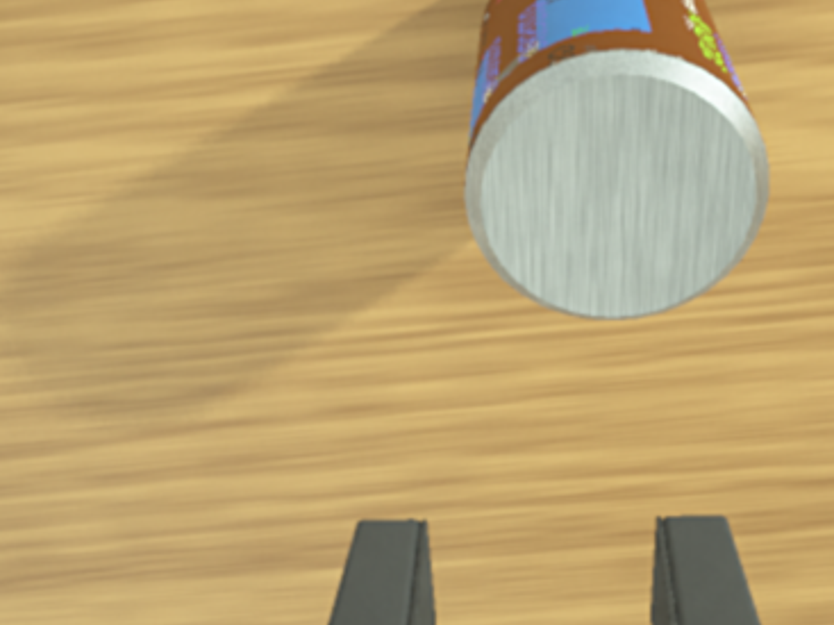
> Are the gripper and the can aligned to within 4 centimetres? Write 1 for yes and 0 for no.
1
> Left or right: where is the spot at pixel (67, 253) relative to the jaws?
left
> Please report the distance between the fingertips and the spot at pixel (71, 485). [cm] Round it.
39 centimetres
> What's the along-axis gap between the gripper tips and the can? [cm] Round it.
14 centimetres
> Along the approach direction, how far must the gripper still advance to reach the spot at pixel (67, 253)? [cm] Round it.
25 centimetres
